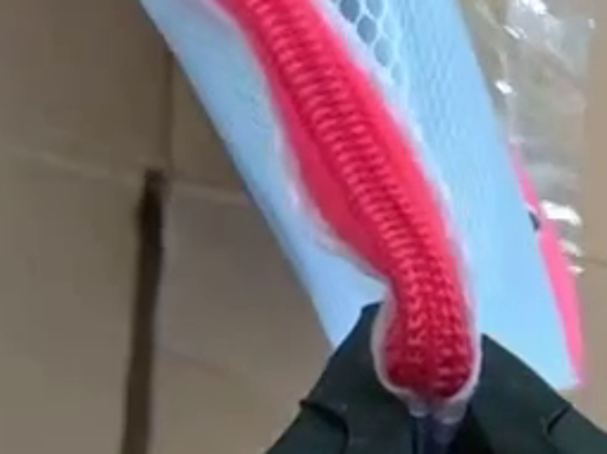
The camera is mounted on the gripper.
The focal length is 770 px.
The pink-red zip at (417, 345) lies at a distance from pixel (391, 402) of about 1 centimetre.
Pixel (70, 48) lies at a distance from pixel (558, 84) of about 21 centimetres.
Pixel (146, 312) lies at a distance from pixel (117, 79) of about 8 centimetres.
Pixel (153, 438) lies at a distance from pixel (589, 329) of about 19 centimetres.
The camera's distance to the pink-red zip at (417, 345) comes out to 9 centimetres.
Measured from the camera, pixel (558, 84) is 35 centimetres away.
